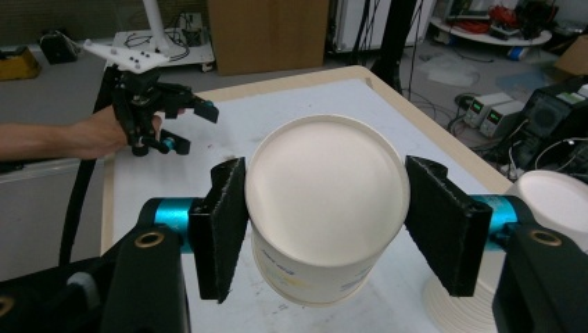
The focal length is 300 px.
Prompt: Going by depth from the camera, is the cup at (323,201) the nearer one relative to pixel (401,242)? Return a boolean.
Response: True

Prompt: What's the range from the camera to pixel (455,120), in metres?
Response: ~1.747 metres

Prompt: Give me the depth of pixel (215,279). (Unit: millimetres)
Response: ~74 millimetres

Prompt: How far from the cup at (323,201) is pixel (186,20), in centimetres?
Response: ~235.7 centimetres

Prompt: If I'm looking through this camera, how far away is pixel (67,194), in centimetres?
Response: ~120.3 centimetres

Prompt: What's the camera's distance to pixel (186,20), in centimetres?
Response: ~207.8 centimetres

